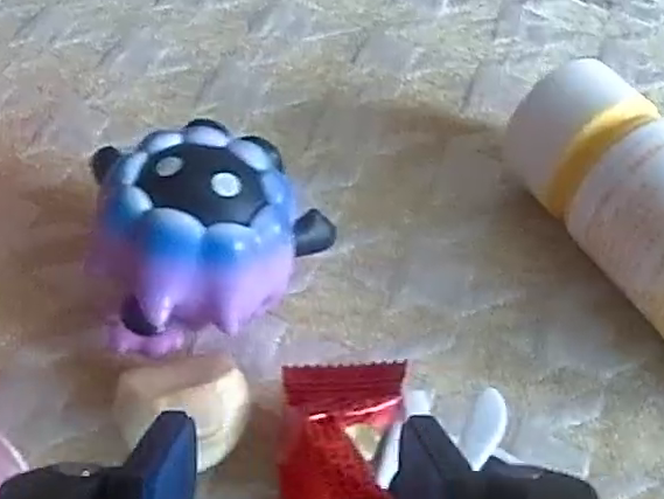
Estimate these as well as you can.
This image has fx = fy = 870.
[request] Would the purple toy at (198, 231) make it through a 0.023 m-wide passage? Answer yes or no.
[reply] no
